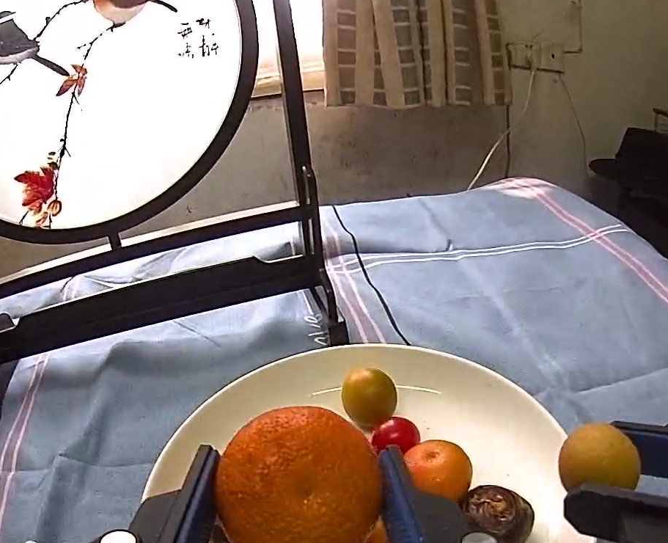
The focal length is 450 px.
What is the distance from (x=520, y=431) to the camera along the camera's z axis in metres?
0.258

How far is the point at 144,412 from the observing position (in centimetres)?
32.2

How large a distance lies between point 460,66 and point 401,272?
63.3 cm

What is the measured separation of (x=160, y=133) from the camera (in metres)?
0.332

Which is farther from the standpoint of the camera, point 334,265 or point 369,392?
point 334,265

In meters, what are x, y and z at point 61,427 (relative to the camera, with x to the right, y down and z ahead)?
(-0.221, 0.120, 0.302)

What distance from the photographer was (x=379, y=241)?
1.784 feet

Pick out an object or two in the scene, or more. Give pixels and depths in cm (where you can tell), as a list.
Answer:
- black cable (370, 283)
- blue striped cloth (524, 276): 46.1 cm
- small yellow-brown fruit (599, 457): 10.4 cm
- white plate (509, 393): 27.5 cm
- round bird painting (84, 85): 29.1 cm

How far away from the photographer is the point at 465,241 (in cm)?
54.3

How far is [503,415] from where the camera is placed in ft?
0.890

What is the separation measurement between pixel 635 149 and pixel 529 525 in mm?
1188

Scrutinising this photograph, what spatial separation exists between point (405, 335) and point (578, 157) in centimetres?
110.8

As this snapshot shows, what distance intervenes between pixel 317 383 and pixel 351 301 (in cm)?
14.4

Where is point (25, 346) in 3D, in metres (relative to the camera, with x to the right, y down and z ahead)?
(-0.296, 0.062, 0.356)

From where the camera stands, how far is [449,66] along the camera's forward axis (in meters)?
0.875

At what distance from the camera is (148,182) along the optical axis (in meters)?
0.343

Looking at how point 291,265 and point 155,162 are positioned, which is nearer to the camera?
point 155,162

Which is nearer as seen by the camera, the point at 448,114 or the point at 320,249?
the point at 320,249
